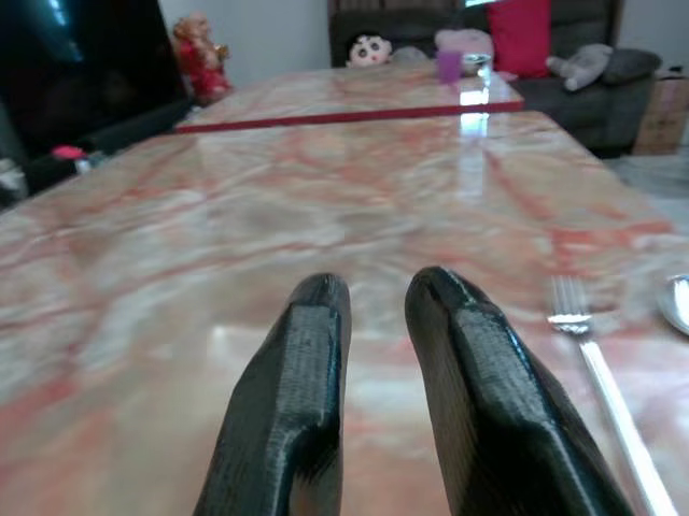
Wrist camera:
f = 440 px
Point (637, 358) has a depth from the camera of 27.8 cm.
Between point (94, 294) and point (423, 242), the distance is 32.9 cm.
Of point (423, 242) and point (505, 292), the one in front from the camera's view is point (505, 292).
The range from the camera to point (94, 294) is 42.5 cm.
